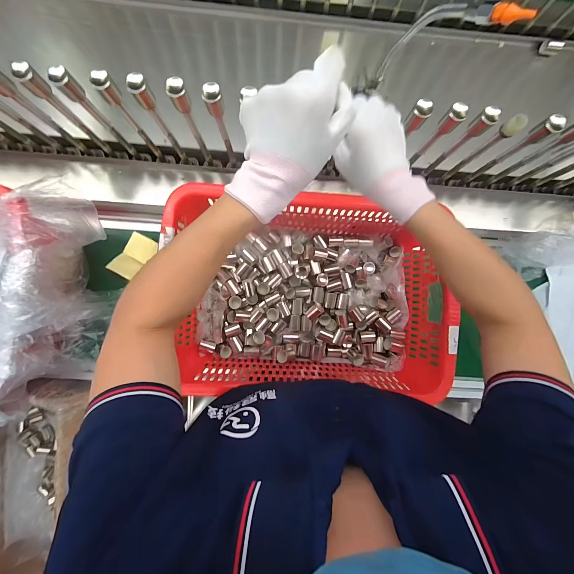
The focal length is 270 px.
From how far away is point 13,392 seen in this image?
47.1 centimetres

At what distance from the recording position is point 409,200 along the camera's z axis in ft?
1.063

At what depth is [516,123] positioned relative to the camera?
1.311 ft

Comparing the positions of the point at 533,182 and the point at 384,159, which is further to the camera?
the point at 533,182

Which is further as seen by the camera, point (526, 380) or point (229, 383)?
point (229, 383)

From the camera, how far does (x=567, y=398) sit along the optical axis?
0.239 m

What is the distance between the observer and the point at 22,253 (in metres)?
0.443

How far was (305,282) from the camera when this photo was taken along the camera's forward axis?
604 mm

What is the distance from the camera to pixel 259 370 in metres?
0.514

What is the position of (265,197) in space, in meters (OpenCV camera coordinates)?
(-0.020, -0.084, 0.249)

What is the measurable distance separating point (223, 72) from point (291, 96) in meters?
0.705

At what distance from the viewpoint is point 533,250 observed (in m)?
0.569

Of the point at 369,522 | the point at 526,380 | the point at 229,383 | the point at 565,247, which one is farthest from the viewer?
the point at 565,247

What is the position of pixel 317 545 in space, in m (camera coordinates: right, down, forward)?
(0.019, 0.161, 0.166)

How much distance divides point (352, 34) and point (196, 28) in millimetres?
374

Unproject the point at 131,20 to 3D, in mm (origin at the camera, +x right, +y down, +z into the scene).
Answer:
(-375, -642, 641)

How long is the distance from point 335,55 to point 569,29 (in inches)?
31.71

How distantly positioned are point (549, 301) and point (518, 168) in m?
0.353

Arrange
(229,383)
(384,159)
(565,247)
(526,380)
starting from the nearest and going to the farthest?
(526,380), (384,159), (229,383), (565,247)

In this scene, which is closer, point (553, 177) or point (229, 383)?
point (229, 383)

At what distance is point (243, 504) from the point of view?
0.186 m

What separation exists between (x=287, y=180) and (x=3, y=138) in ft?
2.178

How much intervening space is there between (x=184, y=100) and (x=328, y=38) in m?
0.497
